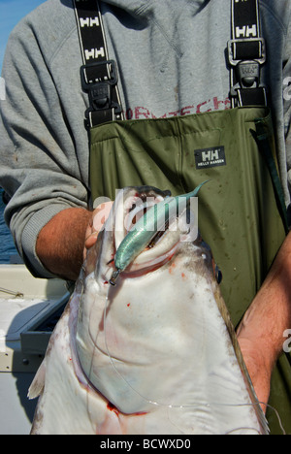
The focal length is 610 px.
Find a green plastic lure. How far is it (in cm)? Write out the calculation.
Location: (146, 231)
Edge pixels: (110, 282), (204, 181)
Span in the image = sqrt((204 - 110)^2 + (282 - 181)^2) = 138 px
Physical span: about 14.6 cm
Distance from the camera = focal length * physical span / span in the image = 610 * 14.6 / 138 = 64.5 cm
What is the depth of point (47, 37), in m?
1.093
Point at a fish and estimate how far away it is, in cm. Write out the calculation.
Location: (146, 340)
Edge pixels: (141, 433), (154, 188)
Span in the image = sqrt((154 - 141)^2 + (433 - 188)^2) = 245 px
Physical span: about 27.5 cm
Distance from the camera = focal length * physical span / span in the image = 610 * 27.5 / 245 = 68.5 cm
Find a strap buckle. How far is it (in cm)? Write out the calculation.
Location: (247, 71)
Edge pixels: (246, 39), (250, 104)
Span in the image = sqrt((250 - 246)^2 + (104 - 39)^2) = 65 px
Physical span: about 10.9 cm
Distance from the camera = focal length * physical span / span in the image = 610 * 10.9 / 65 = 102.3 cm
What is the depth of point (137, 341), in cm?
68.3
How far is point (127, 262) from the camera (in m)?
0.652
